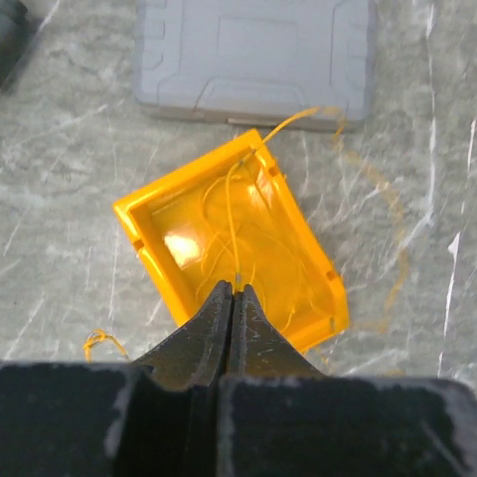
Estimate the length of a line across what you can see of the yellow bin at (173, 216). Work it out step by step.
Physical size ≈ 11.7 cm
Edge pixels: (165, 301), (305, 224)
Size in pixels = √((305 - 165)² + (301 - 224)²) = 160 px
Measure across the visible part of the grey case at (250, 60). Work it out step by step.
Physical size ≈ 19.4 cm
Edge pixels: (135, 58), (373, 63)
Size in pixels = √((373 - 135)² + (63 - 58)²) = 238 px
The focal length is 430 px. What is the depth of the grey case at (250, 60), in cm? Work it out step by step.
Depth = focal length × physical size / size in pixels = 430 × 19.4 / 238 = 35.1 cm
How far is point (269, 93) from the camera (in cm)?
34.7
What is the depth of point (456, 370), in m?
0.411
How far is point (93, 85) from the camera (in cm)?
38.0
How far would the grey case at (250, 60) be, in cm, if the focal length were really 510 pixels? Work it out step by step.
Depth = focal length × physical size / size in pixels = 510 × 19.4 / 238 = 41.6 cm
